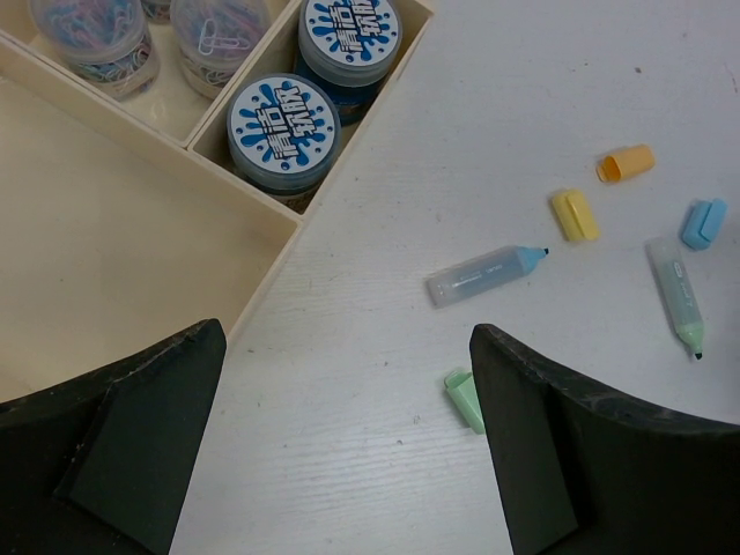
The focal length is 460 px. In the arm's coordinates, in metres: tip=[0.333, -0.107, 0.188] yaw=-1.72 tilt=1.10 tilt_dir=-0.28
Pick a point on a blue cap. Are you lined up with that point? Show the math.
Blue cap: at (708, 214)
Going straight down, the gripper lands at: (294, 353)
Error right in the picture: about 0.348 m
Error up in the picture: about 0.121 m
Picture right, in the arm's axes = (cos(yaw), sin(yaw)) = (cos(-1.72), sin(-1.72)) = (-0.149, -0.989)
Picture up, in the arm's axes = (-sin(yaw), cos(yaw)) = (0.989, -0.149)
Move = error right * picture right + error up * picture up = 0.348 * (-0.149, -0.989) + 0.121 * (0.989, -0.149) = (0.068, -0.362) m
New position = tip + move = (0.333, -0.107) + (0.068, -0.362) = (0.401, -0.469) m
Length of the move = sqrt(0.068^2 + (-0.362)^2) = 0.368 m
Lined up (within 0.02 m)? 0.368 >= 0.02, so no
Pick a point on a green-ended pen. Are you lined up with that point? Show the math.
Green-ended pen: at (664, 253)
Going straight down, the gripper lands at: (294, 353)
Error right in the picture: about 0.305 m
Error up in the picture: about 0.085 m
Picture right, in the arm's axes = (cos(yaw), sin(yaw)) = (cos(-1.72), sin(-1.72)) = (-0.149, -0.989)
Picture up, in the arm's axes = (-sin(yaw), cos(yaw)) = (0.989, -0.149)
Move = error right * picture right + error up * picture up = 0.305 * (-0.149, -0.989) + 0.085 * (0.989, -0.149) = (0.039, -0.314) m
New position = tip + move = (0.333, -0.107) + (0.039, -0.314) = (0.372, -0.421) m
Length of the move = sqrt(0.039^2 + (-0.314)^2) = 0.316 m
Lined up (within 0.02 m)? 0.316 >= 0.02, so no
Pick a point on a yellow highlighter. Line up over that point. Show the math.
Yellow highlighter: at (571, 207)
Going straight down, the gripper lands at: (294, 353)
Error right in the picture: about 0.212 m
Error up in the picture: about 0.116 m
Picture right, in the arm's axes = (cos(yaw), sin(yaw)) = (cos(-1.72), sin(-1.72)) = (-0.149, -0.989)
Picture up, in the arm's axes = (-sin(yaw), cos(yaw)) = (0.989, -0.149)
Move = error right * picture right + error up * picture up = 0.212 * (-0.149, -0.989) + 0.116 * (0.989, -0.149) = (0.083, -0.227) m
New position = tip + move = (0.333, -0.107) + (0.083, -0.227) = (0.416, -0.334) m
Length of the move = sqrt(0.083^2 + (-0.227)^2) = 0.242 m
Already lined up (within 0.02 m)? 0.242 >= 0.02, so no
